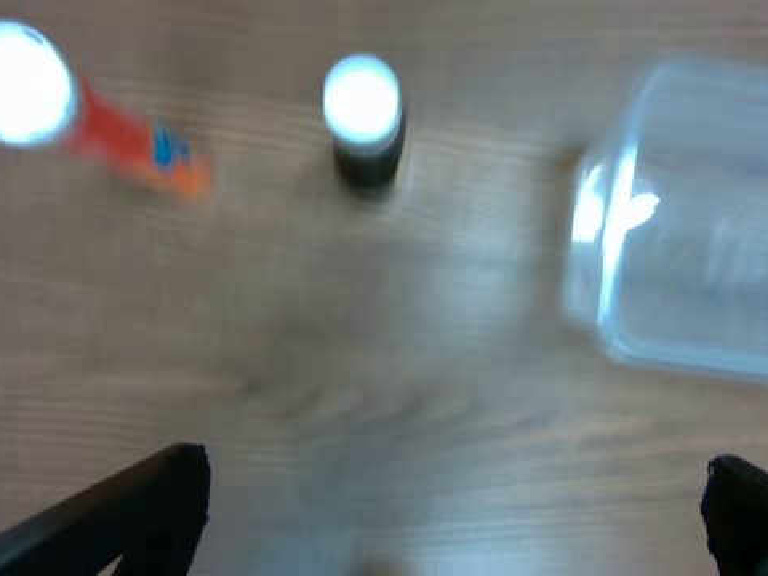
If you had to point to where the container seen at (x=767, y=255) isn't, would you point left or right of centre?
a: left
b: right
a
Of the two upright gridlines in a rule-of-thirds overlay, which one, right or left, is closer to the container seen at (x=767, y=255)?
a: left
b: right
b
